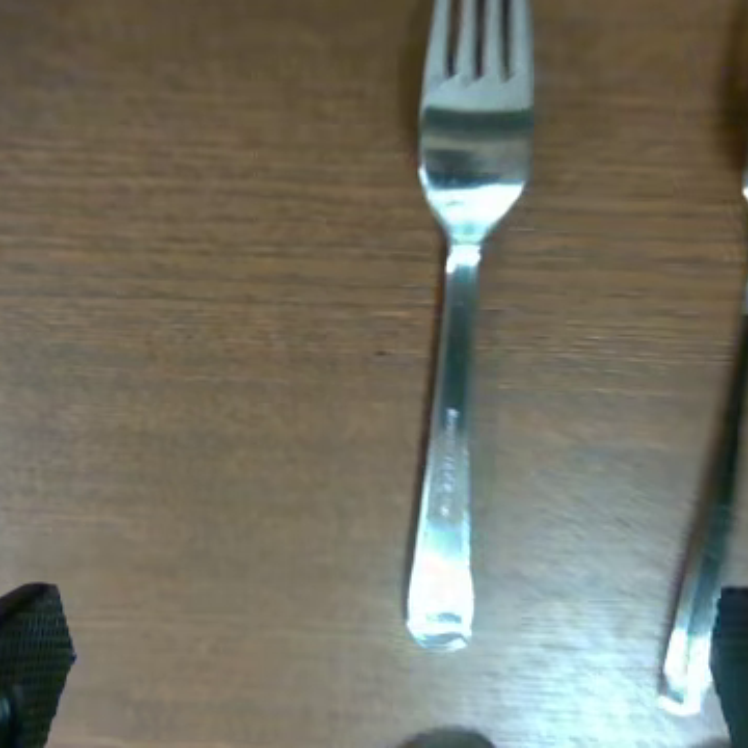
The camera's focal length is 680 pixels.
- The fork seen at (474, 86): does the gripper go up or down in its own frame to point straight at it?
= up
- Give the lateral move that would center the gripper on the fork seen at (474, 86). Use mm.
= 22 to the right
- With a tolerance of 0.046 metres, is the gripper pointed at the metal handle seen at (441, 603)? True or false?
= False
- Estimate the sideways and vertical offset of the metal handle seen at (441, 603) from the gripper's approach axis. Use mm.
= 17 to the right, 76 down
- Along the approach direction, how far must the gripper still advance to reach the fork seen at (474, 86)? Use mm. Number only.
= 108
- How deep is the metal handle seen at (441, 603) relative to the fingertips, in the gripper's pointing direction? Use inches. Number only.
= 3.3
